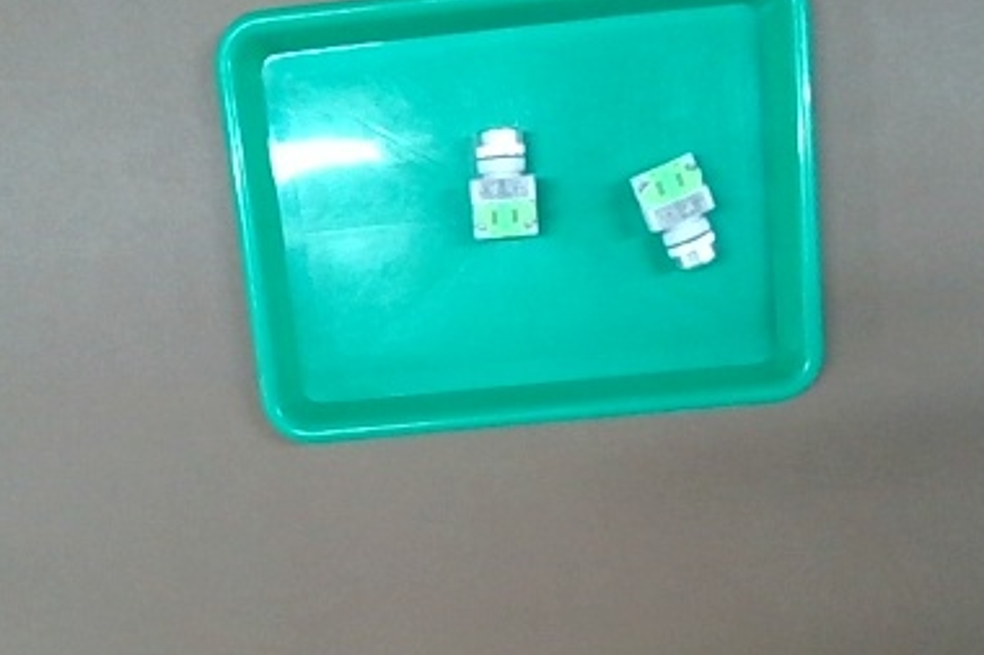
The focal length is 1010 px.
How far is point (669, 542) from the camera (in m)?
0.645
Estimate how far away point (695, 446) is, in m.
0.633
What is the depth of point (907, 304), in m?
0.613
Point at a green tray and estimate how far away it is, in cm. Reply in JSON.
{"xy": [402, 324], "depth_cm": 62.3}
